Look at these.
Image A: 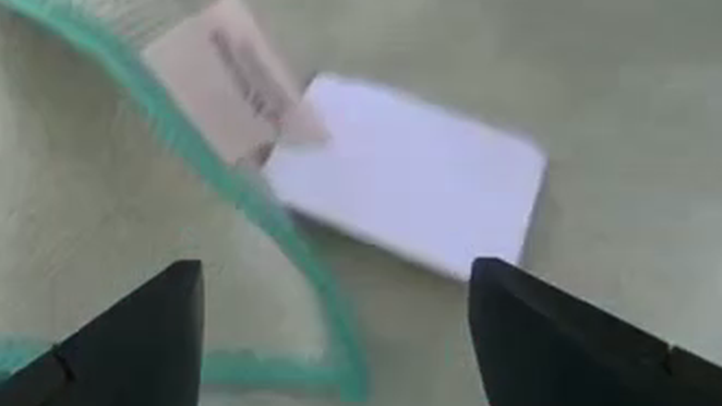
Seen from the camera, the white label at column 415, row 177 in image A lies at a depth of 14.8cm.
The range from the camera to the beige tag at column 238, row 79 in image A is 14.9cm.
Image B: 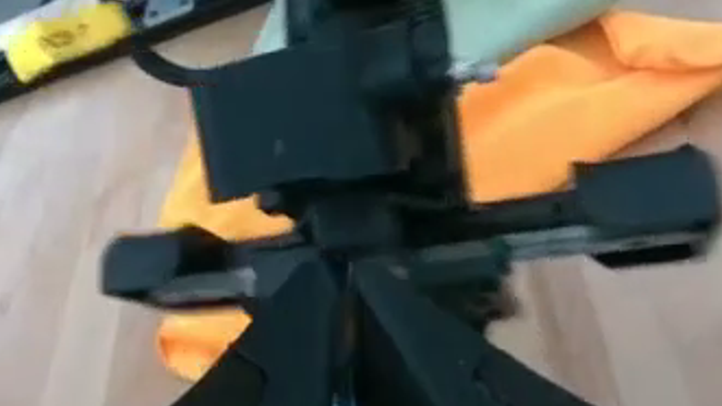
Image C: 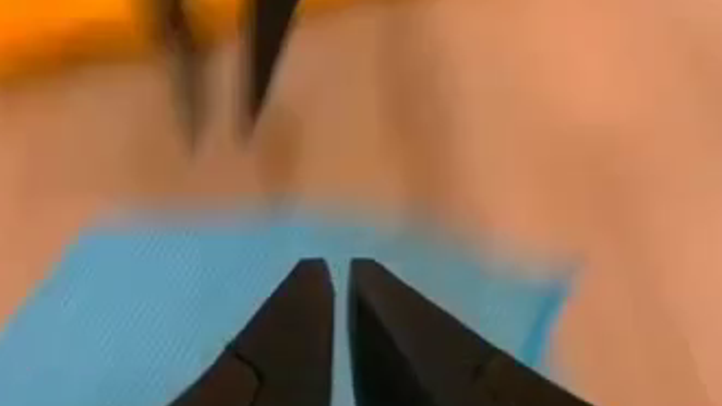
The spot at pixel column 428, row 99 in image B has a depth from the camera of 18.2cm.
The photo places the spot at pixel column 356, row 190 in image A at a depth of 14.6cm.
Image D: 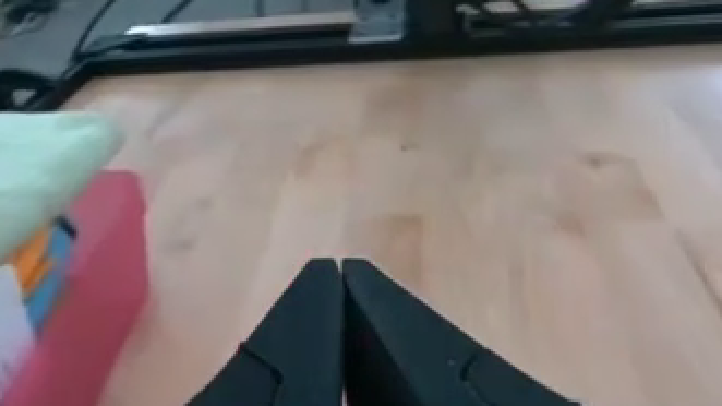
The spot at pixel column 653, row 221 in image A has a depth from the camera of 15.1cm.
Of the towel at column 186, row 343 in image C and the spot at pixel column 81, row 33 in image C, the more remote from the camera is the spot at pixel column 81, row 33 in image C.
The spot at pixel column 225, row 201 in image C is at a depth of 22.4cm.
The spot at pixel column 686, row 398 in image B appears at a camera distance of 29.4cm.
